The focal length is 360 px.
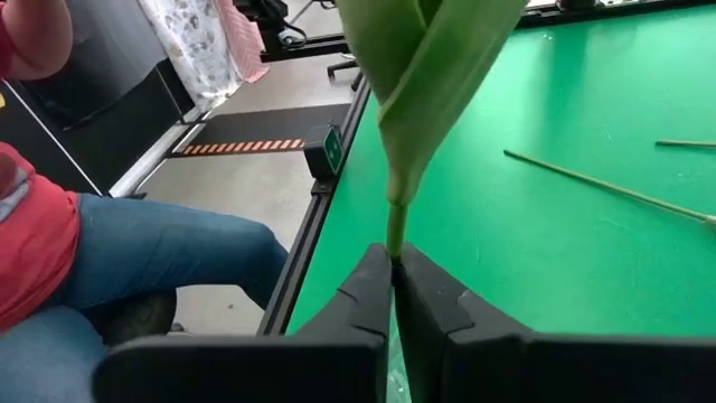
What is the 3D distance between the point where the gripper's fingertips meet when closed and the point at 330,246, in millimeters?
243

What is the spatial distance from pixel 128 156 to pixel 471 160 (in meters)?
2.346

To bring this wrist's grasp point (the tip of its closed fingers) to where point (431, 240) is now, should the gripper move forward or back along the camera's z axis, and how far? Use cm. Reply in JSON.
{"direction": "forward", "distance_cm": 22.3}

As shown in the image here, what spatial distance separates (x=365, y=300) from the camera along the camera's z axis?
69 mm

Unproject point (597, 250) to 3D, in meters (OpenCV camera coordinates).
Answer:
(0.193, 0.039, 0.289)

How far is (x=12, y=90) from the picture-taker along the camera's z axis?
1590mm

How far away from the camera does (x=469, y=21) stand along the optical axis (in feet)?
0.247

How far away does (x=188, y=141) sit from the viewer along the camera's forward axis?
243.4 centimetres

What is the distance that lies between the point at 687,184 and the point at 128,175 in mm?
2476

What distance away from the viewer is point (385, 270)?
3.34 inches

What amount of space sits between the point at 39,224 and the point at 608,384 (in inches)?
27.41

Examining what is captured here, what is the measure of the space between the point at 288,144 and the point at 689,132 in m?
1.933

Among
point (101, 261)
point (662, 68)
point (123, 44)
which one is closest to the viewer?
point (662, 68)

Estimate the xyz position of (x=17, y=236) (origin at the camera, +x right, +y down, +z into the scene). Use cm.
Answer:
(-47.2, 4.8, 49.6)

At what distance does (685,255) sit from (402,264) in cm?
29.7

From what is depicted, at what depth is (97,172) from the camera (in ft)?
6.504

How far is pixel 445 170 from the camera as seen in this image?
40.3 centimetres

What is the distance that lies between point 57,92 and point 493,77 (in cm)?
207.9

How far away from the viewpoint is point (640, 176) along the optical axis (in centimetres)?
33.9

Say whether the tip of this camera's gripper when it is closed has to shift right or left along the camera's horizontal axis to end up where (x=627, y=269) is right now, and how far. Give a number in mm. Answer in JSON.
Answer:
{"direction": "right", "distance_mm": 193}

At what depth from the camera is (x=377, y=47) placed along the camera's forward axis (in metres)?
0.081

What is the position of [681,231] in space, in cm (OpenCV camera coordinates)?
(25.9, 2.3, 28.7)

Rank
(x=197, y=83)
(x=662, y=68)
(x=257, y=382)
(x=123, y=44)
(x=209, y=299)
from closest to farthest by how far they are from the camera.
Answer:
(x=257, y=382) < (x=662, y=68) < (x=209, y=299) < (x=123, y=44) < (x=197, y=83)

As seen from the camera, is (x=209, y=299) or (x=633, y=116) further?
(x=209, y=299)

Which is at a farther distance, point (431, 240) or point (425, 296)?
point (431, 240)

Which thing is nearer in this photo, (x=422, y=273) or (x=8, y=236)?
(x=422, y=273)

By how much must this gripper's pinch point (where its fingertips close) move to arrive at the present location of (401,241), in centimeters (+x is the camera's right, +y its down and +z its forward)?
(0.1, -0.8, -0.8)
